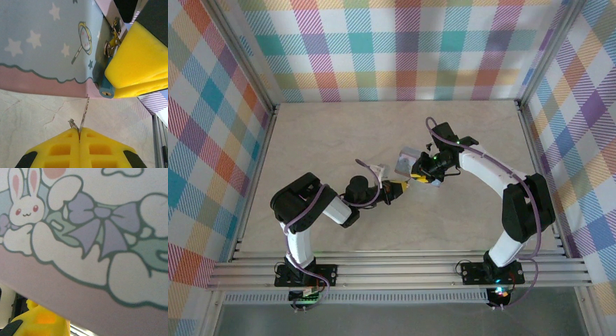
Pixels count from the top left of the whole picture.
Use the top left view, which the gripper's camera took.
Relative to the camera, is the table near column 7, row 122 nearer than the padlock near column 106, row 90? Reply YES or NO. NO
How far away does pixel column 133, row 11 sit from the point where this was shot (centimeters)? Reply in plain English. Measured from the camera, pixel column 133, row 11 is 14.7 centimeters away.
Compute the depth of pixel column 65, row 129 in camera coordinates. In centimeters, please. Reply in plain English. In camera coordinates, pixel column 65, row 129 has a depth of 20.1 centimeters.
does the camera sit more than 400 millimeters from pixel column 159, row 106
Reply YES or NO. YES
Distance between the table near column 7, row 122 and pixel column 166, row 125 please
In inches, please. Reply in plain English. The table near column 7, row 122 and pixel column 166, row 125 are 27.1 inches apart.
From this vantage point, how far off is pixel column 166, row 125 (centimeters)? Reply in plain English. The estimated depth of pixel column 166, row 125 from the camera is 63.6 centimeters.
